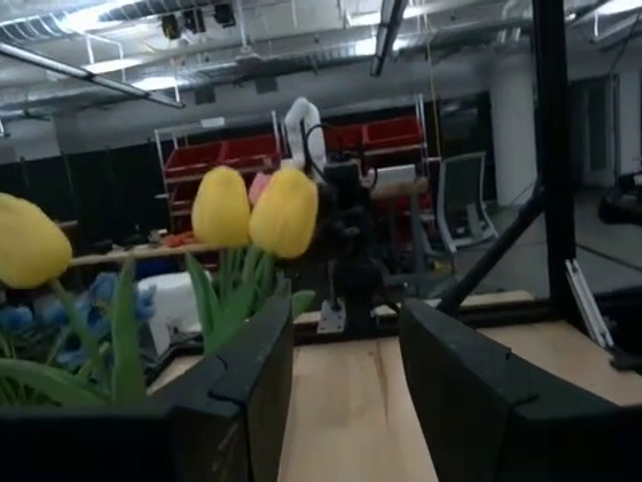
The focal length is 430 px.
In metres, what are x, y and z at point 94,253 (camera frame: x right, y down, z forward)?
(-1.746, 0.098, 3.299)

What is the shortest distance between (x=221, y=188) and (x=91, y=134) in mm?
5324

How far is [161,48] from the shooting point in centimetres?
442.0

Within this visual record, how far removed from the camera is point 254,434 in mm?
62

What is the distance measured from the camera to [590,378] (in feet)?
1.847

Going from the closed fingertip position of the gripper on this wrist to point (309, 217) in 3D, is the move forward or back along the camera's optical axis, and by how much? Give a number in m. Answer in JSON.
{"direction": "forward", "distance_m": 0.114}

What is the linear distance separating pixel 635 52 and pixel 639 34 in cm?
18.4

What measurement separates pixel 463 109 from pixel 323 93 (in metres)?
1.543

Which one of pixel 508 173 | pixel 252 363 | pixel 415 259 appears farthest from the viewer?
pixel 508 173

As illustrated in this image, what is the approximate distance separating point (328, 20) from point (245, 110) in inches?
51.73

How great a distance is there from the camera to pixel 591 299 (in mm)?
691

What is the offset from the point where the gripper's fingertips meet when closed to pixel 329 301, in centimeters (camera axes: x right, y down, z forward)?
(1.0, 11.3, 84.0)

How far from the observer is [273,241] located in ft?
0.715

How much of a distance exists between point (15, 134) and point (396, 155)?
4115mm

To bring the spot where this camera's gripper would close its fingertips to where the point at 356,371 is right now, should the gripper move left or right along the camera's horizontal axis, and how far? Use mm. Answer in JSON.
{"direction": "right", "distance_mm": 47}

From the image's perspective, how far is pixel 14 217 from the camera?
0.685ft

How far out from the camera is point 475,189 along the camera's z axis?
312.8cm

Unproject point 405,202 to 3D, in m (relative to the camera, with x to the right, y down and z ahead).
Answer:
(0.593, -0.266, 3.037)

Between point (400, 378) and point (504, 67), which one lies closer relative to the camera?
point (400, 378)

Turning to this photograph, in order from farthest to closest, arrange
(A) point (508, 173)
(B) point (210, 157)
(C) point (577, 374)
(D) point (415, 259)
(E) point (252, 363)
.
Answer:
1. (A) point (508, 173)
2. (B) point (210, 157)
3. (D) point (415, 259)
4. (C) point (577, 374)
5. (E) point (252, 363)

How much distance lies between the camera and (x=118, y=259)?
10.042ft

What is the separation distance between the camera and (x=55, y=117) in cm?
475.5

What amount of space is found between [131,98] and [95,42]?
656 mm

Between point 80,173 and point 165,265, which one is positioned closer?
point 165,265

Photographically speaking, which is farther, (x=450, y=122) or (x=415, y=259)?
(x=450, y=122)

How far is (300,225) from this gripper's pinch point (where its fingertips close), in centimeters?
11.5

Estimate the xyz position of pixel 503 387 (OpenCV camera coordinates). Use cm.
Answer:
(2.7, 2.1, 6.3)
